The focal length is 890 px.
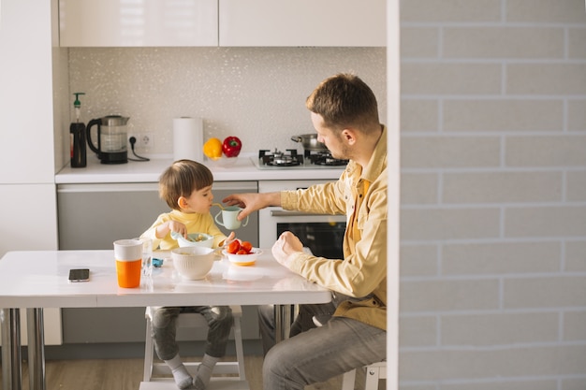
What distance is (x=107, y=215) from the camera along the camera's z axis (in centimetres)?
412

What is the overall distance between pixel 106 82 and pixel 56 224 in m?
0.93

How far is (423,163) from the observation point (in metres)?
1.90

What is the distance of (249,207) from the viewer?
10.8ft

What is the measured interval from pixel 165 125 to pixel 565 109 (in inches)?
121

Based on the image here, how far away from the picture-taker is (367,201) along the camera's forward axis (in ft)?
9.04

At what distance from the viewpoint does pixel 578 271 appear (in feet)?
6.52

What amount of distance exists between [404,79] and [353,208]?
3.47ft

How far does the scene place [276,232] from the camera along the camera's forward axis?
421 centimetres

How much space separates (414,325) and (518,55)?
625 millimetres

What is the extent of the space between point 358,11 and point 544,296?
261 centimetres

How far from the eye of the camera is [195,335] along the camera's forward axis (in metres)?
4.28

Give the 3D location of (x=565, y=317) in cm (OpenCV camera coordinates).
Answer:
(61, 27, 199)

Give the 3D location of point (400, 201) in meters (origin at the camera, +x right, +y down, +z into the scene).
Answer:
(0.23, 0.01, 1.91)

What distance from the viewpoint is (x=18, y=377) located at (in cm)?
277

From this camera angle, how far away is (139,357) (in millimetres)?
4332

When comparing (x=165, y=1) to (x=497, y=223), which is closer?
(x=497, y=223)

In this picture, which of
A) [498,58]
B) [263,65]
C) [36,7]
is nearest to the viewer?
[498,58]

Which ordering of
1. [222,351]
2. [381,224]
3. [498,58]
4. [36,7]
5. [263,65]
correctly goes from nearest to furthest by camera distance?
[498,58] → [381,224] → [222,351] → [36,7] → [263,65]

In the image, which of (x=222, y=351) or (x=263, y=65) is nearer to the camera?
(x=222, y=351)

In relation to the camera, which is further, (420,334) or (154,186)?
(154,186)

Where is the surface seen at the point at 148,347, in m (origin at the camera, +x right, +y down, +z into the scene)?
(-0.53, 0.56, 3.26)

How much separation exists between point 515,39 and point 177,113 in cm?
302
